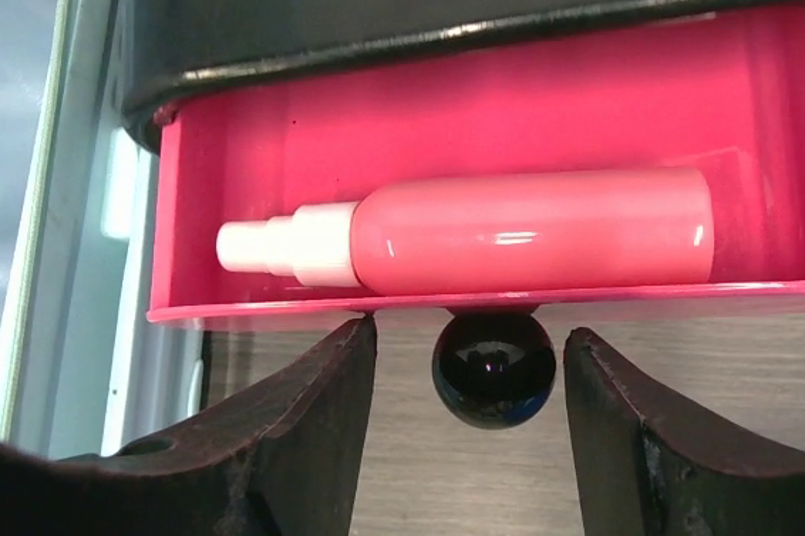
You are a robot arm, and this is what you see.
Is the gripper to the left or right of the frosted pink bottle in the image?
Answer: Left
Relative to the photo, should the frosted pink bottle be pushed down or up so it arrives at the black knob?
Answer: Down
